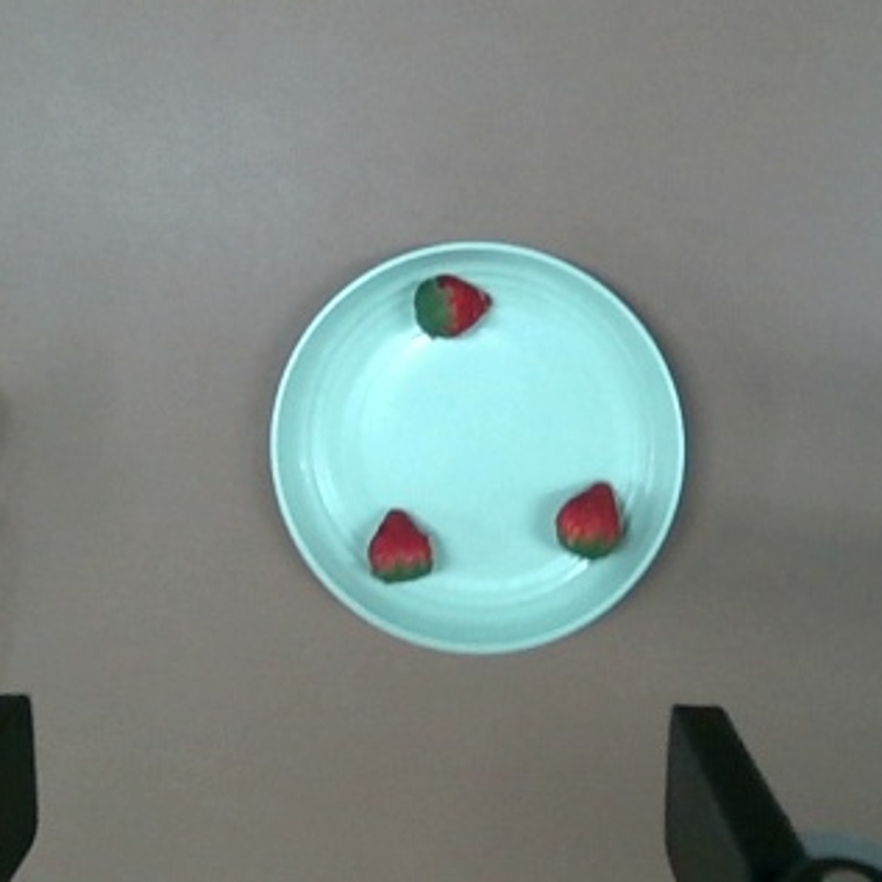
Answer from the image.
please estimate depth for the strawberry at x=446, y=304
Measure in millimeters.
511 mm.
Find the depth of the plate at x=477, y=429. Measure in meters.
0.539 m.
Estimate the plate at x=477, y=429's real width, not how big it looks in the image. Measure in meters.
0.199 m.
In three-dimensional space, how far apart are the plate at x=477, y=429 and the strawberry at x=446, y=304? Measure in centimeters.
6.9 cm.
